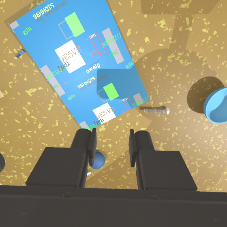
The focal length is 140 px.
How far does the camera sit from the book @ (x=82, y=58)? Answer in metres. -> 0.259 metres
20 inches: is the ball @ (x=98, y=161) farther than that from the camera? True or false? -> false
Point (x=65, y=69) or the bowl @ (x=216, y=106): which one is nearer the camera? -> point (x=65, y=69)
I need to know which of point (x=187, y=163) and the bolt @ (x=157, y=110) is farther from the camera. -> point (x=187, y=163)
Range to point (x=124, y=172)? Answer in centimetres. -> 38.5 centimetres
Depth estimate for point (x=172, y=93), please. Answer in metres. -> 0.307 metres
